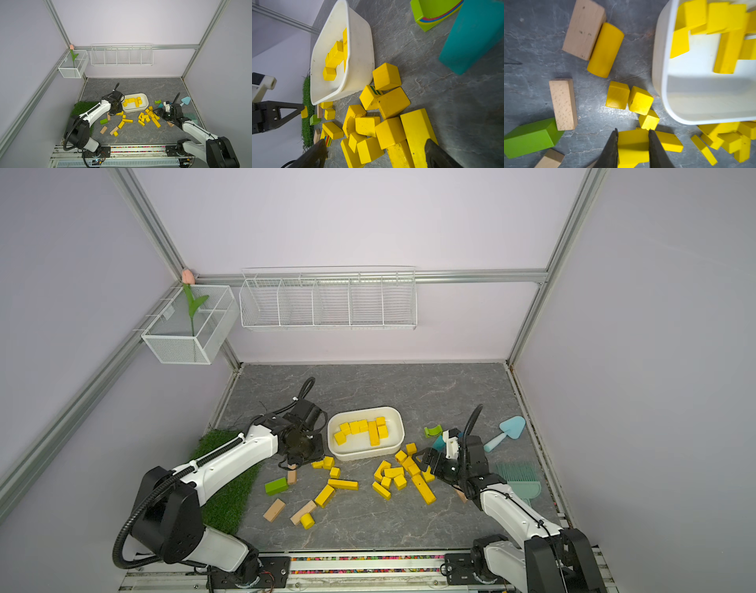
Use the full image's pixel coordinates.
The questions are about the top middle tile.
Q1. If I'm the end effector, what's the offset to the teal block at (475, 36) from my fingertips (mm)?
A1. right 78, up 86 and forward 25

